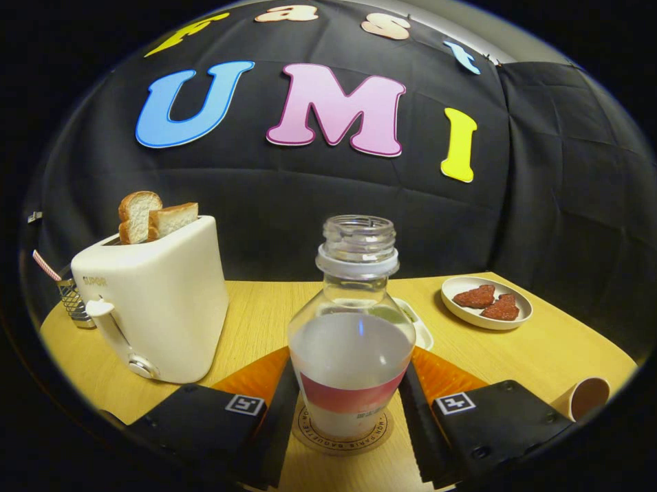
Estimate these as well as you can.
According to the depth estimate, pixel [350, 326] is 8.9 centimeters from the camera.
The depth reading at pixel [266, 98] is 40.8 centimeters.
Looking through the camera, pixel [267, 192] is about 47.2 centimeters away.
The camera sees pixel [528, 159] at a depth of 60.1 centimeters.
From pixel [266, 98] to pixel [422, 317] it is 61.9 centimeters.
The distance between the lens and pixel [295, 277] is 54.0 centimeters.
